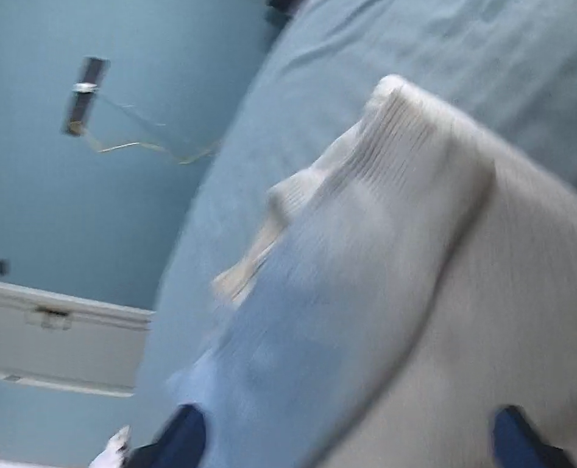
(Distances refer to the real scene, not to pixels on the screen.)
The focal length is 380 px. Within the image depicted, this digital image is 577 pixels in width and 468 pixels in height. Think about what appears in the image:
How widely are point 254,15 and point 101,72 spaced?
60.2cm

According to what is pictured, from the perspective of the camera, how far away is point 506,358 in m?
0.125

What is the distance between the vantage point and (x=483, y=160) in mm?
157

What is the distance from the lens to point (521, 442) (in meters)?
0.070

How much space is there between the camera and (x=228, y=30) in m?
1.253

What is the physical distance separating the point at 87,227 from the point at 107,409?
1.360 m

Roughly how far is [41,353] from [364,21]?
236.4 centimetres

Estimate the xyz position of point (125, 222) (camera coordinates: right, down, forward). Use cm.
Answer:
(-75.8, -8.2, 163.4)

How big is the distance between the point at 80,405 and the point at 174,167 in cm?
172.1

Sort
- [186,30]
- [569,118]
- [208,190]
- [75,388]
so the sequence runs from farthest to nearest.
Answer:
[75,388] > [186,30] > [208,190] > [569,118]

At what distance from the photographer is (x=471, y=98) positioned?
179 millimetres

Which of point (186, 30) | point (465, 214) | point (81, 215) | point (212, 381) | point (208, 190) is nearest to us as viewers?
point (465, 214)

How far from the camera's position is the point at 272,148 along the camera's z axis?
404mm

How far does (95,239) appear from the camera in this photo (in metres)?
1.635

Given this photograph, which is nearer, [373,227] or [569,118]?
[569,118]

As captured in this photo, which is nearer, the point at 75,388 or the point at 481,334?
the point at 481,334

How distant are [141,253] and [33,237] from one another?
58.0 cm

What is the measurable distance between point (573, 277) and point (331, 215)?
168mm

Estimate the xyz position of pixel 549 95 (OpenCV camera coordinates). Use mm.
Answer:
(115, -72, 135)

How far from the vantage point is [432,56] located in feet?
0.727

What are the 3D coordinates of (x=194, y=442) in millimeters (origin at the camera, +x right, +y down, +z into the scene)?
(-28, 55, 89)

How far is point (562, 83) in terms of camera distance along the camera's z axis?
12.9cm

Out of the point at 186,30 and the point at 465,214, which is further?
the point at 186,30
